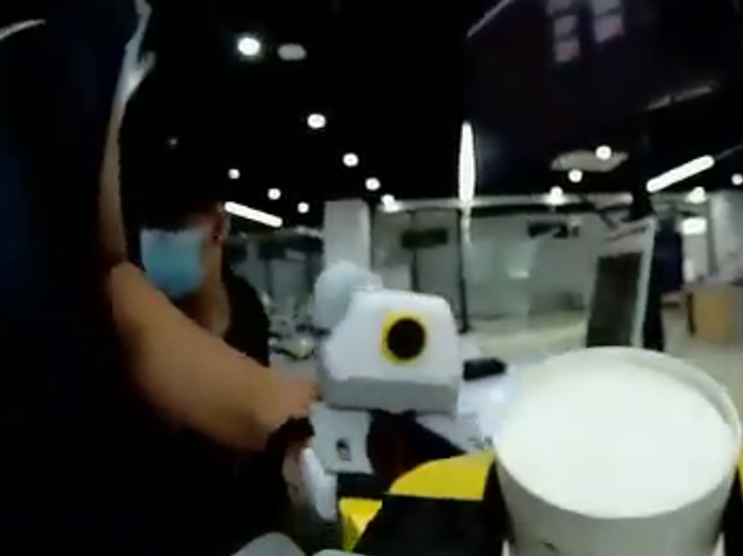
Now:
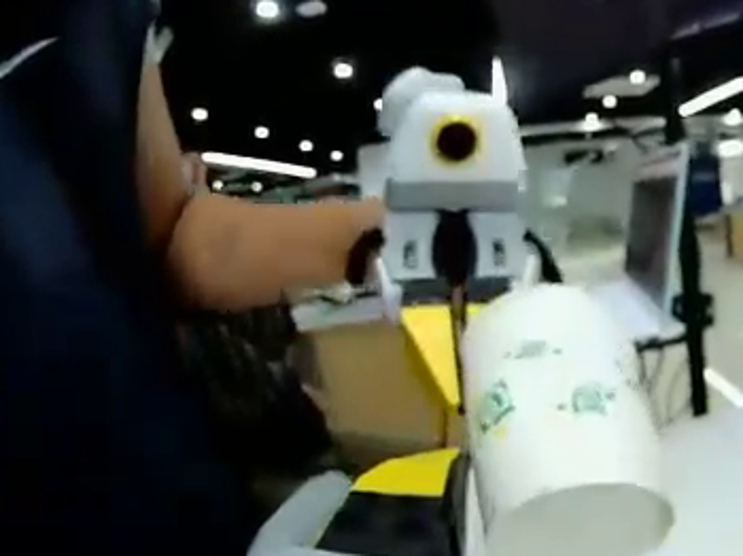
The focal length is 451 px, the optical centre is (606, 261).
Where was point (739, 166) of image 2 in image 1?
[701, 244]
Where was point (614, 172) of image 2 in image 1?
[578, 248]
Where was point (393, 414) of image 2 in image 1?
hidden
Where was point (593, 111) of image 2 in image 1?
[558, 185]
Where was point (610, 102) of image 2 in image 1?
[576, 177]
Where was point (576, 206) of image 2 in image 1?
[538, 280]
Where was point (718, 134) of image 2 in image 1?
[681, 212]
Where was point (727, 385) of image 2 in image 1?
hidden
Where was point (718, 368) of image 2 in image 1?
hidden
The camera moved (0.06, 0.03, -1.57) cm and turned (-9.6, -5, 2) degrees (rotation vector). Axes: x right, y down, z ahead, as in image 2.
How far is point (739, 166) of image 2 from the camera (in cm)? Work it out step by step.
In image 1: (701, 244)
Lens distortion: small
Without the rotation = (701, 244) rotated by (9.6, 5, -2) degrees = (744, 162)
Shift in x = 744 - 739 = 5 px, too small to triangulate
Depth ≈ 562.1 cm
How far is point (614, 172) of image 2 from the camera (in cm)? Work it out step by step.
In image 1: (578, 248)
Lens distortion: small
Without the rotation = (578, 248) rotated by (9.6, 5, -2) degrees = (616, 172)
Shift in x = 616 - 614 = 2 px, too small to triangulate
Depth ≈ 630.9 cm
